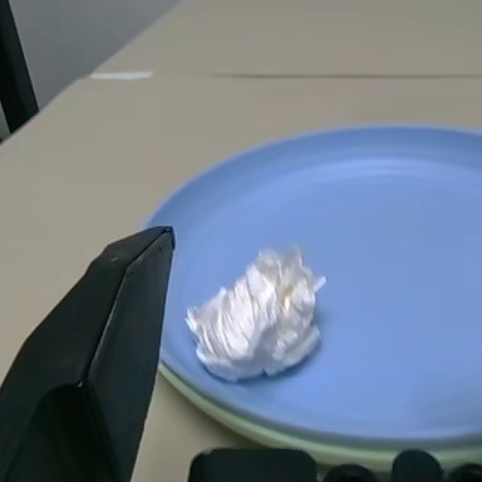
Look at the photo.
1. Verify: width of the white tissue > 50 mm? Answer in JSON.
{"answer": false}
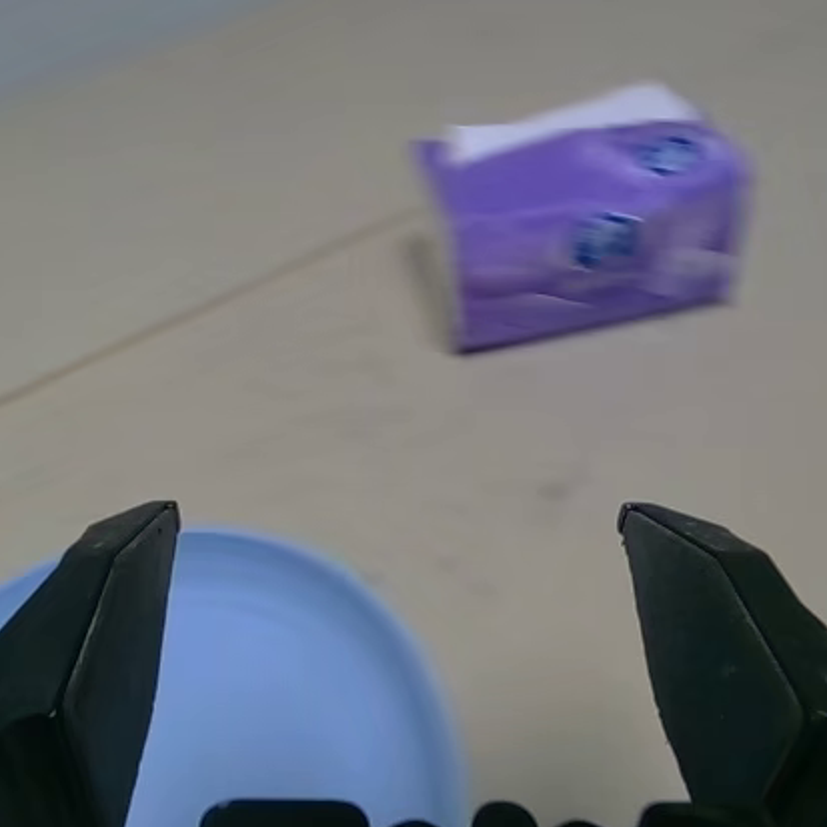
2. Verify: width of the tissue box > 50 mm? Answer in JSON.
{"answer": true}
